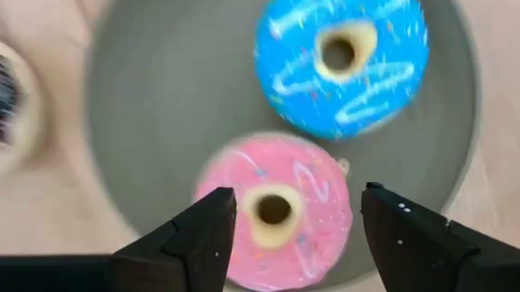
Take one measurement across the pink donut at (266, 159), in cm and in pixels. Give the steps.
Real size ~ 8.0 cm
Opposite edges: (249, 137), (311, 284)
Size in the image = sqrt((311 - 249)**2 + (284 - 137)**2) = 160 px
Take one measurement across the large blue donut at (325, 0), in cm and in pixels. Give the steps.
Real size ~ 8.0 cm
Opposite edges: (254, 55), (427, 55)
Size in the image = 427 - 254 = 173 px
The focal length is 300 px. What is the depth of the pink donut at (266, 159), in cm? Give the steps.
Distance = focal length * real size / size in the image = 300 * 8.0 / 160 = 15.0 cm
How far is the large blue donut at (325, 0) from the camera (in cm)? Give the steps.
Distance = focal length * real size / size in the image = 300 * 8.0 / 173 = 13.9 cm
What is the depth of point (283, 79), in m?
0.140
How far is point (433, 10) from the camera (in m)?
0.145
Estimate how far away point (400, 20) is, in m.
0.134
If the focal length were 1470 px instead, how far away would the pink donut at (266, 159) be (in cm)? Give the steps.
Distance = focal length * real size / size in the image = 1470 * 8.0 / 160 = 73.5 cm
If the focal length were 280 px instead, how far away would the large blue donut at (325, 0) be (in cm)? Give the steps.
Distance = focal length * real size / size in the image = 280 * 8.0 / 173 = 12.9 cm
